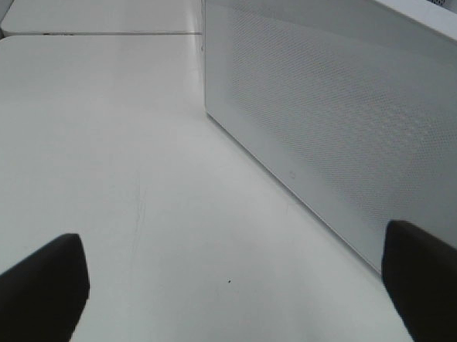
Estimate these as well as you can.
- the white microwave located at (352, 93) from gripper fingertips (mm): 233
